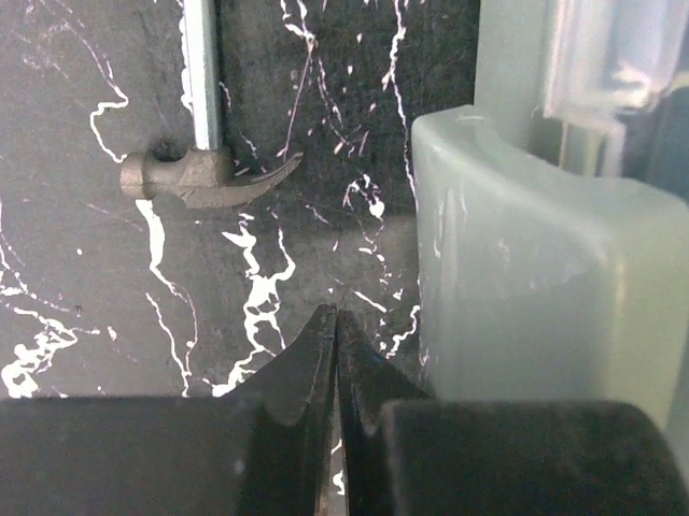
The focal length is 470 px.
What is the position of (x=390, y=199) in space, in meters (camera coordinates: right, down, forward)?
(0.018, -0.023, 0.183)

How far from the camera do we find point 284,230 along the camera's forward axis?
0.626ft

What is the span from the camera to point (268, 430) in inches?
1.55

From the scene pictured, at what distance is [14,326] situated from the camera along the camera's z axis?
0.719ft

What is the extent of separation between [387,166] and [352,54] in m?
0.041

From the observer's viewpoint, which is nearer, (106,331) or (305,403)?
(305,403)

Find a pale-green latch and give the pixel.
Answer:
(539,269)

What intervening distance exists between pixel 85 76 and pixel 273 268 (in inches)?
3.90

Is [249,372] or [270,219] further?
[249,372]

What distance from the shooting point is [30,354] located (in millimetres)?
227

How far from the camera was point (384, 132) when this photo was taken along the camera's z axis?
0.171 meters

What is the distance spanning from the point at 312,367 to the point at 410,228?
4.20 inches

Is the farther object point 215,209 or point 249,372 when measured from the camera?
point 249,372

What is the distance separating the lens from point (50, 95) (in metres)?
0.167

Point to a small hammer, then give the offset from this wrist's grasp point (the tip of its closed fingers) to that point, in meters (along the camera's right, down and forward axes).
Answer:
(202, 173), offset (-0.046, -0.049, 0.013)

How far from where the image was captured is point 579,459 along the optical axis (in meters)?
0.031

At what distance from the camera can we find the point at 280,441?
4.4 cm

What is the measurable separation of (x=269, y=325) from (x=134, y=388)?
8.5 centimetres

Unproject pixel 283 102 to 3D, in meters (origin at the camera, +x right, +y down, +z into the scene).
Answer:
(-0.022, -0.056, 0.167)
